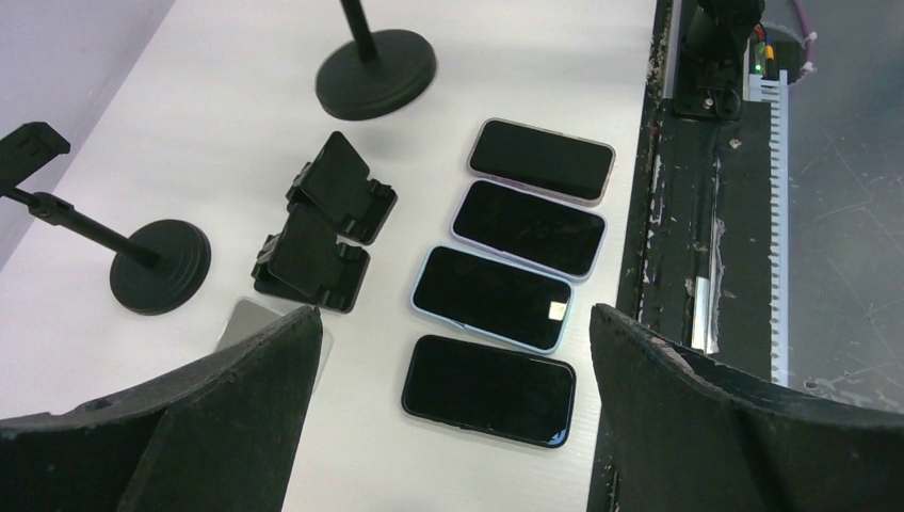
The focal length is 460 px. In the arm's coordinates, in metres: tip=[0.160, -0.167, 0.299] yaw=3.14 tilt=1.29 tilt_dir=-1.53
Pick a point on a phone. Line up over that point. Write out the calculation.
Phone: pixel (497, 392)
Where the gripper would land: (505, 403)
Offset right in the picture: about -0.008 m
Offset up in the picture: about 0.009 m
Picture right, in the arm's axes = (cos(yaw), sin(yaw)) = (cos(3.14), sin(3.14)) = (-1.000, 0.002)
Picture up, in the arm's axes = (-sin(yaw), cos(yaw)) = (-0.002, -1.000)
Move = offset right * picture right + offset up * picture up = -0.008 * (-1.000, 0.002) + 0.009 * (-0.002, -1.000) = (0.008, -0.009) m
Target = tip + move = (0.160, -0.167) + (0.008, -0.009) = (0.168, -0.176) m
Distance to move = sqrt(0.008^2 + (-0.009)^2) = 0.012 m
Lined up to begin with (within 0.02 m)? 0.012 < 0.02, so yes
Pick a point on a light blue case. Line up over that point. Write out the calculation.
Light blue case: pixel (447, 320)
Where the gripper would land: (505, 403)
Offset right in the picture: about -0.053 m
Offset up in the picture: about 0.077 m
Picture right, in the arm's axes = (cos(yaw), sin(yaw)) = (cos(3.14), sin(3.14)) = (-1.000, 0.002)
Picture up, in the arm's axes = (-sin(yaw), cos(yaw)) = (-0.002, -1.000)
Move = offset right * picture right + offset up * picture up = -0.053 * (-1.000, 0.002) + 0.077 * (-0.002, -1.000) = (0.053, -0.077) m
Target = tip + move = (0.160, -0.167) + (0.053, -0.077) = (0.213, -0.244) m
Distance to move = sqrt(0.053^2 + (-0.077)^2) = 0.093 m
Lined up to begin with (within 0.02 m)? 0.093 >= 0.02, so no
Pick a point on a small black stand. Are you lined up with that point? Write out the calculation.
Small black stand: pixel (350, 200)
Where the gripper would land: (505, 403)
Offset right in the picture: about -0.147 m
Offset up in the picture: about 0.199 m
Picture right, in the arm's axes = (cos(yaw), sin(yaw)) = (cos(3.14), sin(3.14)) = (-1.000, 0.002)
Picture up, in the arm's axes = (-sin(yaw), cos(yaw)) = (-0.002, -1.000)
Move = offset right * picture right + offset up * picture up = -0.147 * (-1.000, 0.002) + 0.199 * (-0.002, -1.000) = (0.147, -0.199) m
Target = tip + move = (0.160, -0.167) + (0.147, -0.199) = (0.307, -0.366) m
Distance to move = sqrt(0.147^2 + (-0.199)^2) = 0.247 m
Lined up (within 0.02 m)? 0.247 >= 0.02, so no
